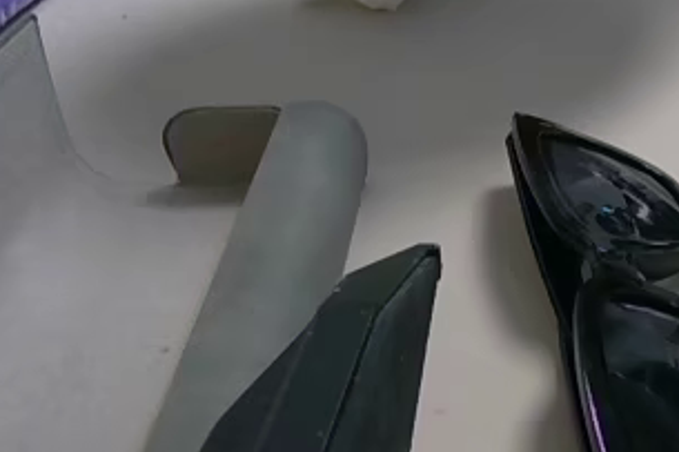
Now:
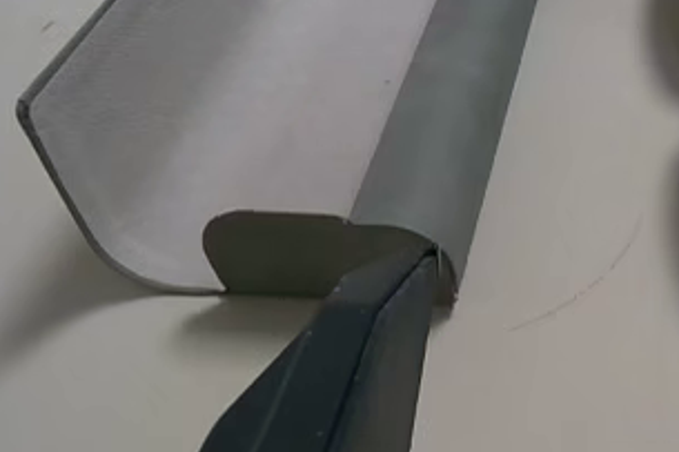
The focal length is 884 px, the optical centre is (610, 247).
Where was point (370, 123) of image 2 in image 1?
[140, 407]
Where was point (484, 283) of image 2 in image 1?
out of view
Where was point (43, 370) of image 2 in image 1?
out of view
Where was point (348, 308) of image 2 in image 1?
on the gripper
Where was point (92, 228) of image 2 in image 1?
out of view
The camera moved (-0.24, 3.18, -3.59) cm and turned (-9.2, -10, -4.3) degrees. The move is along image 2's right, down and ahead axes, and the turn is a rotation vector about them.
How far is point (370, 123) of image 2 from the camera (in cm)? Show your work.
In image 1: (140, 407)
Lens distortion: small
With the camera's turn undone = (140, 407) rotated by (9.2, 10, 4.3) degrees = (323, 230)
Disparity in y = 230 - 123 = 107 px
Pixels from centre = 230 - 247 = -17 px
Depth = (focal length × move down - pixels from centre × move ahead) / disparity = (884 × 3.18 - (-17) × (-3.59)) / 107 = (2811.12 - 61.03) / 107 = 2750.09 / 107 = 25.7 cm
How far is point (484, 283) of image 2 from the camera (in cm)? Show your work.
In image 1: out of view, so can't triangulate
Depth by eye ≈ 21.2 cm
